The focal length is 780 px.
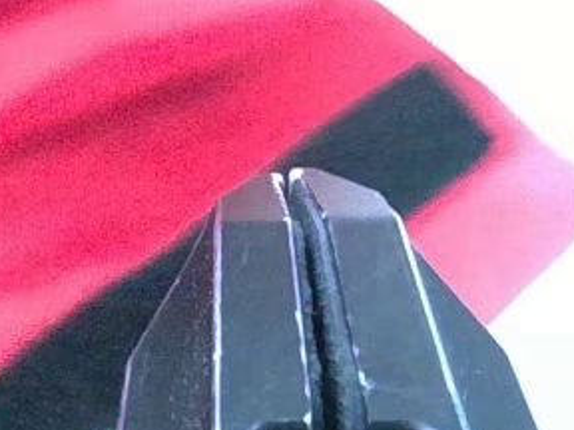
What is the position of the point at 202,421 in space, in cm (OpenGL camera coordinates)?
(-0.7, -1.5, -5.9)

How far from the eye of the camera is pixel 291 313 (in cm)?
6.7

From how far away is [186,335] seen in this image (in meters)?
0.067

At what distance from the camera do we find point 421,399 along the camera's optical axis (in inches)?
2.42

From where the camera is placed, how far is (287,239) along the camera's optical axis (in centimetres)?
7.4

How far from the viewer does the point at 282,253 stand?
7.3cm

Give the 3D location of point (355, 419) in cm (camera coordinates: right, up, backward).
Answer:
(0.5, -1.5, -6.1)

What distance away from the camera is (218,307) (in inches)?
2.65

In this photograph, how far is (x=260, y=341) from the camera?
2.52 inches

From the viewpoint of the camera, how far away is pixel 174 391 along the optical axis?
6.3 cm

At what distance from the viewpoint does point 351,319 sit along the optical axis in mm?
65
